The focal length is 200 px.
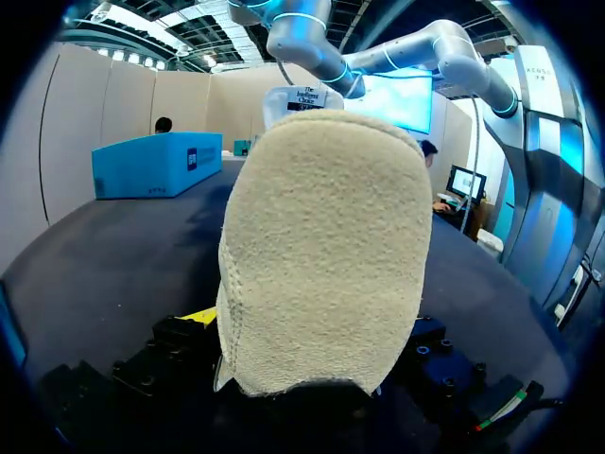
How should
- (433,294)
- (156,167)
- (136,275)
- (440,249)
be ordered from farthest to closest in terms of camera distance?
(156,167)
(440,249)
(433,294)
(136,275)

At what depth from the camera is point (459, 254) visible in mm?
254

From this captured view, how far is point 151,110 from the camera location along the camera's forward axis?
156.3 centimetres

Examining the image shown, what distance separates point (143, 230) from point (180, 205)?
0.357ft

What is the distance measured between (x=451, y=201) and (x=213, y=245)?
261.6cm

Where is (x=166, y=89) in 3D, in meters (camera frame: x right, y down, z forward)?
(-1.639, -1.748, 1.558)

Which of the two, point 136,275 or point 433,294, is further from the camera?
point 433,294

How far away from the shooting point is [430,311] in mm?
147

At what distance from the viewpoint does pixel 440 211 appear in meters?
1.613

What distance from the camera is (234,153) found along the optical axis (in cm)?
185.2

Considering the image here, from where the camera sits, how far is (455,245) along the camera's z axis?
28.5cm

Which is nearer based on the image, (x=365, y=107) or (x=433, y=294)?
(x=433, y=294)

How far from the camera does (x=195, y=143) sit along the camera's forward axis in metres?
0.424

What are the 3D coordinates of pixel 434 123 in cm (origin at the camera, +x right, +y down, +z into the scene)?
(163.8, -132.8, 177.2)

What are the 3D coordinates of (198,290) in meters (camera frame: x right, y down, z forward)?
(-0.087, 0.050, 0.150)

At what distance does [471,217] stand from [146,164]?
271.1 centimetres

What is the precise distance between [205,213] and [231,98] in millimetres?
2517

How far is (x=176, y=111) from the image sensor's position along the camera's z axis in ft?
5.934

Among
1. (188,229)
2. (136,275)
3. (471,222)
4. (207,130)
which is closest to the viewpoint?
(136,275)

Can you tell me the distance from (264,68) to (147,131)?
5.337 ft

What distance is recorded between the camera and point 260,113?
2.091m

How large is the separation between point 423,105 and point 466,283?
72.56 inches

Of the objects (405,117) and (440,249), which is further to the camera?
(405,117)
